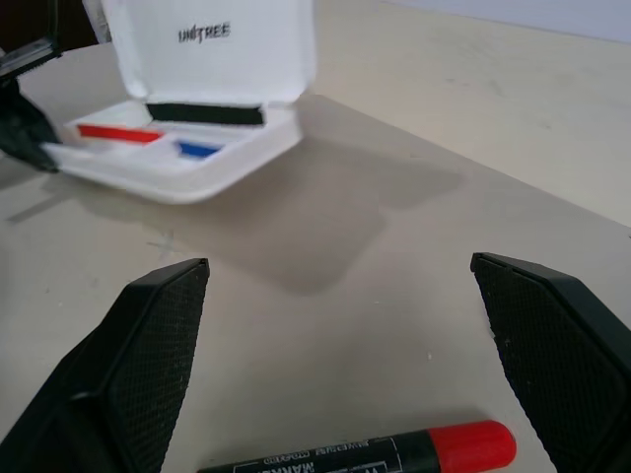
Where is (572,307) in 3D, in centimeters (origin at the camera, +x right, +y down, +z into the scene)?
(4.5, 1.3, 6.6)

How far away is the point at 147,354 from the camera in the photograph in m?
0.07

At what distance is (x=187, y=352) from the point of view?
0.09m

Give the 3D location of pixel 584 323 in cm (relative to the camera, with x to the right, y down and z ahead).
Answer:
(4.5, 1.5, 6.3)

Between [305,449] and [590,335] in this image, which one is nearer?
[590,335]

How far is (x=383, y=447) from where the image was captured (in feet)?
0.50

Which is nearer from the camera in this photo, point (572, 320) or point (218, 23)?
point (572, 320)

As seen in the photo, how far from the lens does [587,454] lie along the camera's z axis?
61mm

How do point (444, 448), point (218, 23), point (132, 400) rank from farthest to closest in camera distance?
point (218, 23) → point (444, 448) → point (132, 400)

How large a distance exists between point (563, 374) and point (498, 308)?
0.02 metres

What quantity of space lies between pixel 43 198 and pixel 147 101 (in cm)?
11.1

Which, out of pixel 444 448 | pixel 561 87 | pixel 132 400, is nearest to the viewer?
pixel 132 400

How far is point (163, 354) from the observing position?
0.07 metres

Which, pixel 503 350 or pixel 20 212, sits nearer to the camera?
pixel 503 350

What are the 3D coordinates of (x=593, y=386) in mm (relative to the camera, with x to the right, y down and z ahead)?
(44, 24, 60)

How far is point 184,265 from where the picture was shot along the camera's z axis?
94mm

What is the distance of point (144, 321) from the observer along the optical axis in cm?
6.6

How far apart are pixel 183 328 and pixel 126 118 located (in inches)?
11.19

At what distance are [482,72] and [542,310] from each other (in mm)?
490

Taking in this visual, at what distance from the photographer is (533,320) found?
7.5 centimetres

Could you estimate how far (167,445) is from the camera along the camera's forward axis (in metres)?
0.07

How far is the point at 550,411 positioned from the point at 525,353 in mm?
11
